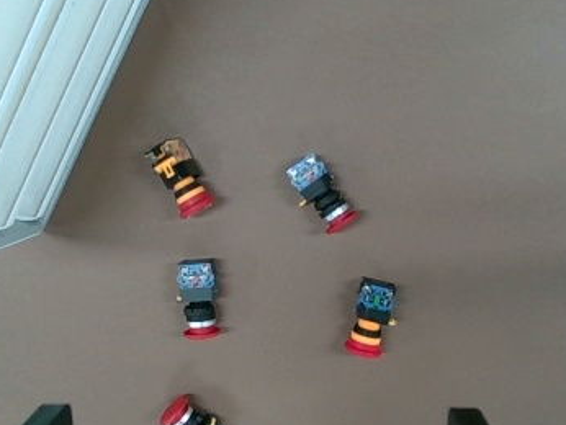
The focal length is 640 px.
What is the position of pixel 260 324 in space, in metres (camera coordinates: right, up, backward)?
(-0.023, -0.116, -0.660)

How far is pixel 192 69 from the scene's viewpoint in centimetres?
63.2

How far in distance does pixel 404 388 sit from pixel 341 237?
173mm

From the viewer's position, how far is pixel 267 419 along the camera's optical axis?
26.46 inches

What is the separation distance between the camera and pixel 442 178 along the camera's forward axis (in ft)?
2.082

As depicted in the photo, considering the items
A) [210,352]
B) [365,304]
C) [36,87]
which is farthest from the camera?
[210,352]

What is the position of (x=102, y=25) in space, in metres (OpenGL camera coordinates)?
(-0.159, 0.165, -0.561)

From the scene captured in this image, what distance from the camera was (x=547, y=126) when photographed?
0.625 meters

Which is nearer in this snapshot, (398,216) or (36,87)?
(36,87)

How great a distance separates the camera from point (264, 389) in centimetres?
66.8

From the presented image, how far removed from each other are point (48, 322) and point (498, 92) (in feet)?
1.700

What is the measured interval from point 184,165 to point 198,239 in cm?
7.9

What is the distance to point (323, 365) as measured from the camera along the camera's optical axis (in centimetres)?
66.3

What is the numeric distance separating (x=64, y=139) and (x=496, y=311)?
0.463 metres

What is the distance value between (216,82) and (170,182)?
10.9 cm

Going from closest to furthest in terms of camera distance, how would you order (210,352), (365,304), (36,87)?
(36,87)
(365,304)
(210,352)

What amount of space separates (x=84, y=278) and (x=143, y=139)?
157 mm

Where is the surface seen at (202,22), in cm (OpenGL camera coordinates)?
(-8.0, 18.8, -62.6)

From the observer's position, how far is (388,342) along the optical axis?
0.657m

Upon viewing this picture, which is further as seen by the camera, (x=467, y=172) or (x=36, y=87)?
(x=467, y=172)

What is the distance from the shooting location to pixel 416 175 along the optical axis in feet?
2.084

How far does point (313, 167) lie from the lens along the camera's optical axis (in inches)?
24.10

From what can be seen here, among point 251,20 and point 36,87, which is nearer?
point 36,87
